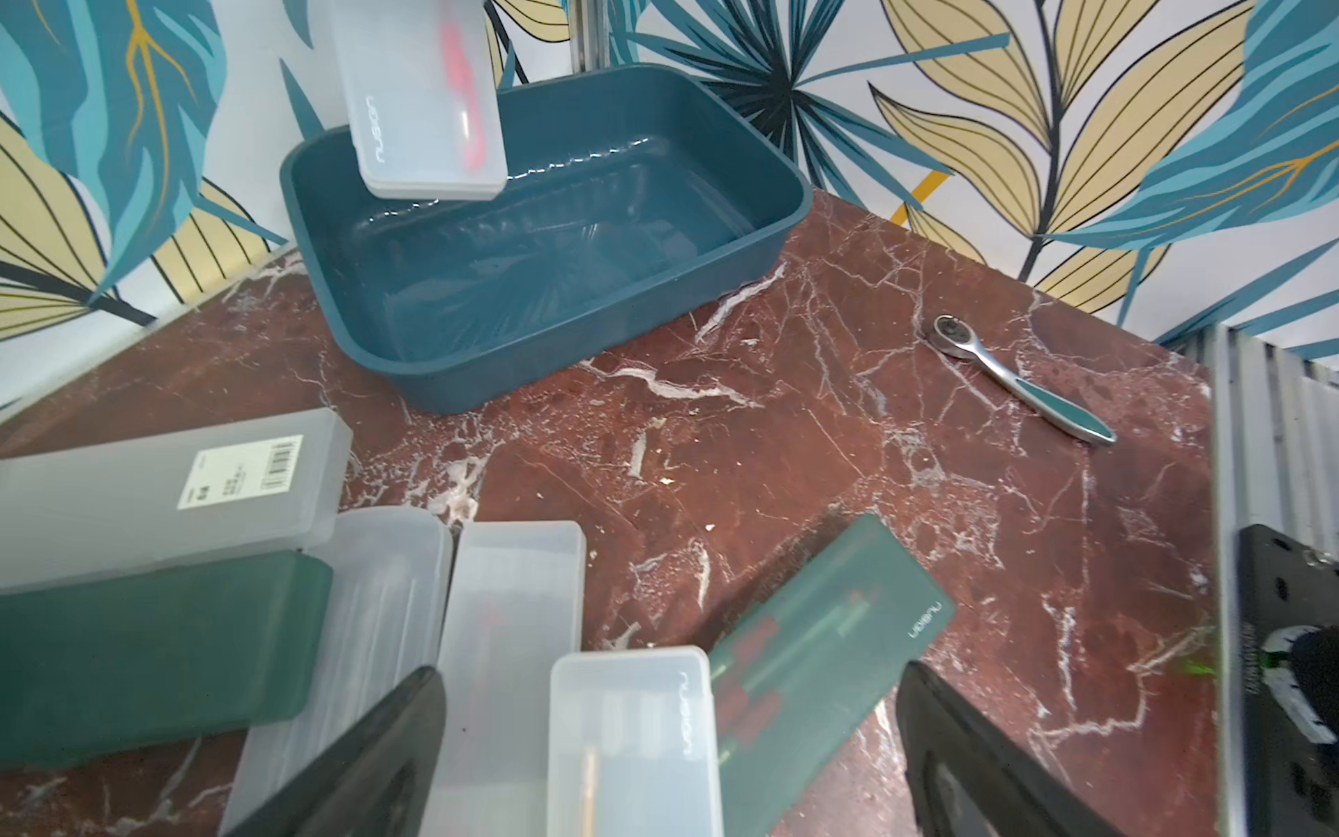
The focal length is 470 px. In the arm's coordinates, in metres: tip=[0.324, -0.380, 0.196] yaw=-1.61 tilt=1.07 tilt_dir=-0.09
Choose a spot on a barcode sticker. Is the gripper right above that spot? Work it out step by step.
Barcode sticker: pixel (253, 469)
Going straight down, the gripper lands at: (641, 721)
Error right in the image ~ -0.213 m
Error up in the image ~ 0.109 m
Image right, in the arm's axes = (cos(yaw), sin(yaw)) = (cos(-1.61), sin(-1.61)) = (-0.039, -0.999)
Image up, in the arm's axes = (-sin(yaw), cos(yaw)) = (0.999, -0.039)
Move = error right * image right + error up * image up = -0.213 * (-0.039, -0.999) + 0.109 * (0.999, -0.039) = (0.117, 0.209) m
Goal = tip + move = (0.324, -0.380) + (0.117, 0.209) = (0.441, -0.171) m
Length of the move = sqrt(0.117**2 + 0.209**2) = 0.240 m
Lined up (within 0.02 m)? 0.240 >= 0.02, so no
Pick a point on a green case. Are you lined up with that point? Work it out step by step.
Green case: pixel (178, 652)
Going straight down, the gripper lands at: (641, 721)
Error right in the image ~ -0.207 m
Error up in the image ~ 0.024 m
Image right, in the arm's axes = (cos(yaw), sin(yaw)) = (cos(-1.61), sin(-1.61)) = (-0.039, -0.999)
Image up, in the arm's axes = (-sin(yaw), cos(yaw)) = (0.999, -0.039)
Move = error right * image right + error up * image up = -0.207 * (-0.039, -0.999) + 0.024 * (0.999, -0.039) = (0.032, 0.206) m
Goal = tip + move = (0.324, -0.380) + (0.032, 0.206) = (0.356, -0.174) m
Length of the move = sqrt(0.032**2 + 0.206**2) = 0.208 m
Lined up (within 0.02 m)? 0.208 >= 0.02, so no
